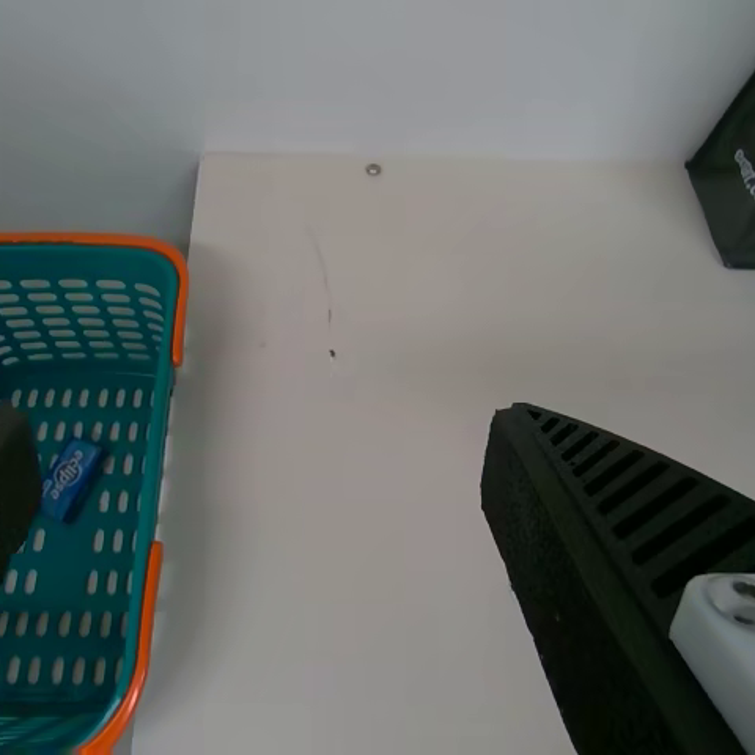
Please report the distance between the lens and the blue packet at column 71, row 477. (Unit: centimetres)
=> It's roughly 57.6 cm from the lens.
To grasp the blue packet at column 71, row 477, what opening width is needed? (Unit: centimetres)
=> Maybe 3.9 cm.
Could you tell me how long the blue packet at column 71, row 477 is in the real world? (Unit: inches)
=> 3.0 in or so.
